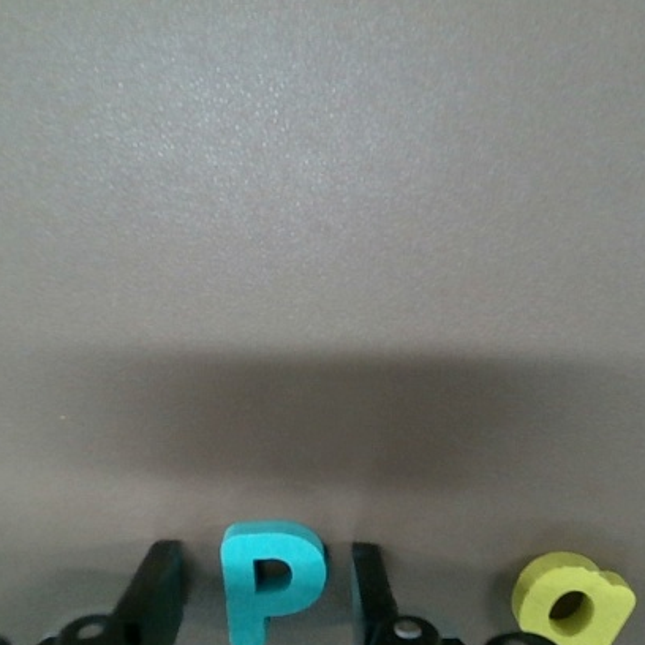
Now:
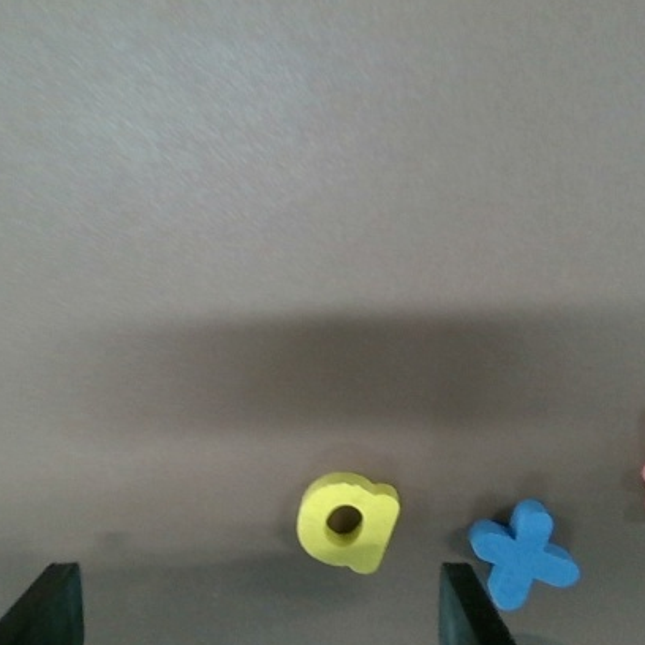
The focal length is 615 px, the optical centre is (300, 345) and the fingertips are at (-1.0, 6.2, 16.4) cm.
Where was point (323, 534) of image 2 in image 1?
[547, 619]
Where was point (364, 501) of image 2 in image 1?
[598, 590]
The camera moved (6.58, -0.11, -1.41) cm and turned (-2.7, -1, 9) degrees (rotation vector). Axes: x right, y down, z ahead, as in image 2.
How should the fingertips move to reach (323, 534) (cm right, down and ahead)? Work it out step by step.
In image 1: (547, 619)
Lens distortion: small
With the camera's turn undone = (547, 619) rotated by (2.7, 1, -9) degrees = (592, 545)
Disparity in x = 592 - 323 = 269 px
Pixels from centre = 592 - 300 = 292 px
Depth = (focal length · move right - pixels from centre · move ahead) / disparity = (615 · 6.58 - 292 · (-1.41)) / 269 = (4046.7 - (-411.72)) / 269 = 4458.42 / 269 = 16.6 cm
Right of the camera = (x - centre x) · depth / focal length = (323 - 300) · 16.6 / 615 = 0.6 cm
Down from the camera = (y - centre y) · depth / focal length = (534 - 345) · 16.6 / 615 = 5.1 cm
Offset = (right, down, depth) - fingertips = (0.6, 5.1, 16.6) - (-1.0, 6.2, 16.4) = (1.6, -1.1, 0.2) cm
Between the fingers? maybe
